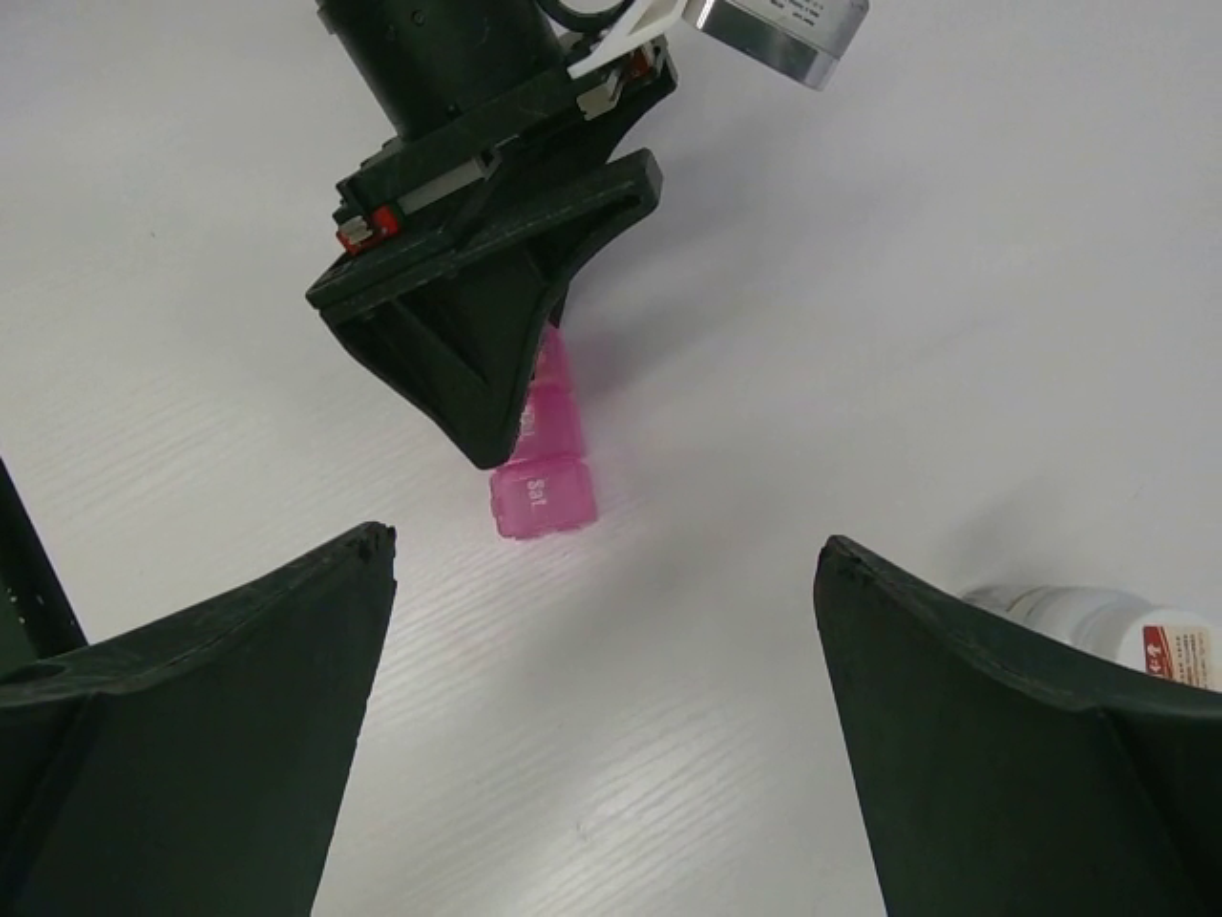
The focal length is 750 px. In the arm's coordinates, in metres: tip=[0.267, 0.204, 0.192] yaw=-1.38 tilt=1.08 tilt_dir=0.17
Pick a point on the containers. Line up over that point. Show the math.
Containers: at (543, 493)
Spot straight below the gripper: (590, 582)
Error right in the picture ≈ -0.019 m
Error up in the picture ≈ 0.034 m
Picture right, in the arm's axes = (cos(yaw), sin(yaw)) = (cos(-1.38), sin(-1.38)) = (0.190, -0.982)
Picture up, in the arm's axes = (-sin(yaw), cos(yaw)) = (0.982, 0.190)
Move = error right × picture right + error up × picture up = -0.019 × (0.190, -0.982) + 0.034 × (0.982, 0.190) = (0.030, 0.025) m
New position = tip + move = (0.267, 0.204) + (0.030, 0.025) = (0.297, 0.229) m
Length of the move = √(0.030² + 0.025²) = 0.039 m
Lined up before the move (within 0.02 m)? 0.039 ≥ 0.02, so no
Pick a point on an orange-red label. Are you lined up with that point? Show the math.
Orange-red label: at (1159, 652)
Spot straight below the gripper: (590, 582)
Error right in the picture ≈ 0.165 m
Error up in the picture ≈ -0.025 m
Picture right, in the arm's axes = (cos(yaw), sin(yaw)) = (cos(-1.38), sin(-1.38)) = (0.190, -0.982)
Picture up, in the arm's axes = (-sin(yaw), cos(yaw)) = (0.982, 0.190)
Move = error right × picture right + error up × picture up = 0.165 × (0.190, -0.982) + (-0.025) × (0.982, 0.190) = (0.007, -0.167) m
New position = tip + move = (0.267, 0.204) + (0.007, -0.167) = (0.274, 0.037) m
Length of the move = √(0.007² + (-0.167)²) = 0.167 m
Lined up (within 0.02 m)? 0.167 ≥ 0.02, so no
